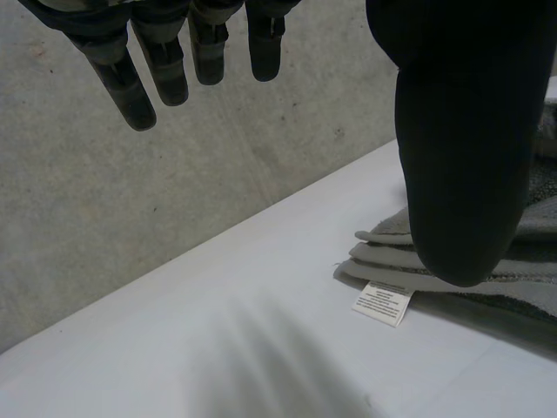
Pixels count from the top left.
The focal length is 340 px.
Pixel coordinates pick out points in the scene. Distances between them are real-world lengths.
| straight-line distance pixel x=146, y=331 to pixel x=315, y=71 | 0.59 m |
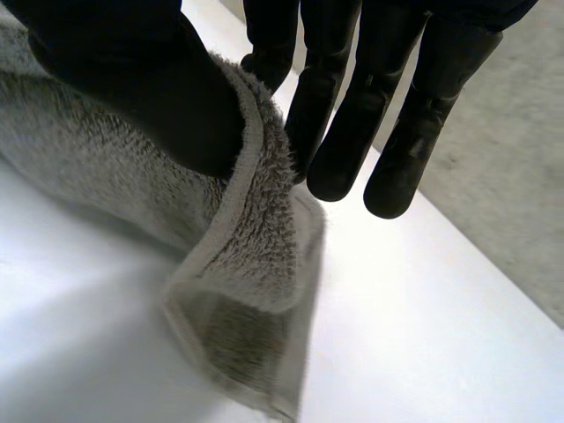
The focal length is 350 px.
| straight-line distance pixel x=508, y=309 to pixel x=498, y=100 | 0.32 m |
